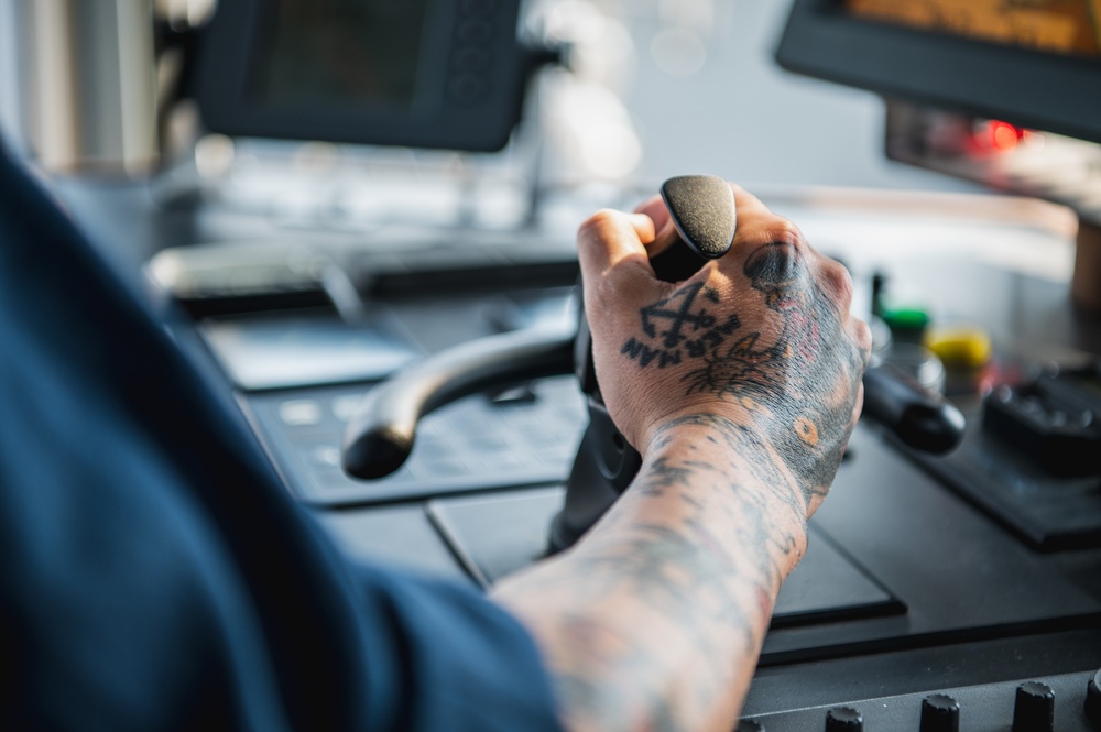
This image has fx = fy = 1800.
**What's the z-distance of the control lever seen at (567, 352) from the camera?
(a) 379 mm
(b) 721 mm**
(b)

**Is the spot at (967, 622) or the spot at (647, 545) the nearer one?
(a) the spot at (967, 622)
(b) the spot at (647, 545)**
(b)

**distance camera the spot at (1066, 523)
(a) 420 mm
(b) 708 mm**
(b)

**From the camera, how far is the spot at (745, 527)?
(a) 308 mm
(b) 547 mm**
(b)

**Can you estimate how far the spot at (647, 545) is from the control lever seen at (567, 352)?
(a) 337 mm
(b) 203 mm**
(b)

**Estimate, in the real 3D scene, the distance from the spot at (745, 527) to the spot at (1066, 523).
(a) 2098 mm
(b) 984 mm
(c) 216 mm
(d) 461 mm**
(c)

